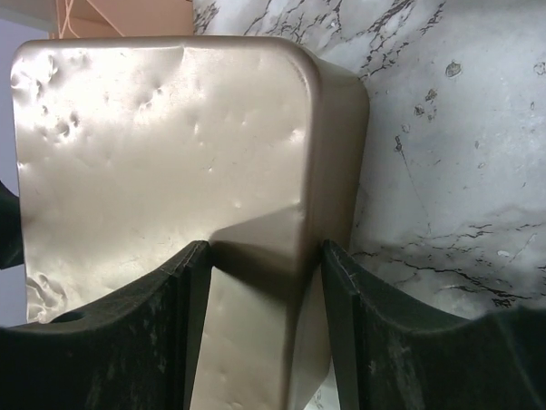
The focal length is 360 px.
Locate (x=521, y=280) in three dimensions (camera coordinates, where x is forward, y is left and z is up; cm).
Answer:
(11.6, -8.3, -2.5)

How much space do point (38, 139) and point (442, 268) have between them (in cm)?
20.0

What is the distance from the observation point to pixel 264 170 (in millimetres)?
127

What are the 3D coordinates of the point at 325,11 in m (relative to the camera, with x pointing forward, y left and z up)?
(0.181, -0.027, 0.100)

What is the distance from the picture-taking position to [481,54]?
0.397 ft

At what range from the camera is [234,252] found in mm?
140

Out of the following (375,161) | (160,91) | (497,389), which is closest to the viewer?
(497,389)

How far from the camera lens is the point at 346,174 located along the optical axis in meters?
0.152

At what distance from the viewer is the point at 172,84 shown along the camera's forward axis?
0.456 ft

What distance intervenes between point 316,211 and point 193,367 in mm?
67

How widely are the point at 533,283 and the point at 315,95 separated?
9.4 cm

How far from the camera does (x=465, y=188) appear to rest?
130mm

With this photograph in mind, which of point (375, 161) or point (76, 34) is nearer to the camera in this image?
point (375, 161)

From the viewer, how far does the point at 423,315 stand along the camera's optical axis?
0.070 m

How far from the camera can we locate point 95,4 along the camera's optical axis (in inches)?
10.54

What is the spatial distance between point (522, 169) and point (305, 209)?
0.238 feet

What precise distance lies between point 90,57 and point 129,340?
13.6cm

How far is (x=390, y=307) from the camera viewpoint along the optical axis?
0.250 feet

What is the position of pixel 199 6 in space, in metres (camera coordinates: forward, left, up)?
(0.300, 0.062, 0.169)

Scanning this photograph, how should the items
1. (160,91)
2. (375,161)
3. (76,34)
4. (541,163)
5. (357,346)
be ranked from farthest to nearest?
(76,34) > (375,161) > (160,91) > (541,163) > (357,346)

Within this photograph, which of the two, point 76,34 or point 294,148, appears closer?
point 294,148

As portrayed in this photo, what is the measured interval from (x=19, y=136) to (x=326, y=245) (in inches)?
6.71

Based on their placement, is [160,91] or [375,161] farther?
[375,161]
